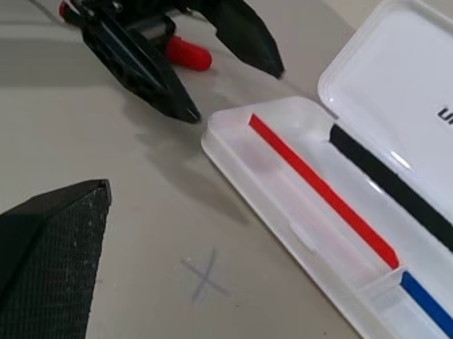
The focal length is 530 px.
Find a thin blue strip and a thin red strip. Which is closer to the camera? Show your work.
Thin blue strip: at (450, 332), depth ≈ 25.3 cm
Thin red strip: at (320, 192), depth ≈ 31.1 cm
Comparison: 25.3 < 31.1
Closer: thin blue strip
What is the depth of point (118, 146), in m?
0.302
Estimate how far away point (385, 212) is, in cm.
31.4
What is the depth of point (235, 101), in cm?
37.7
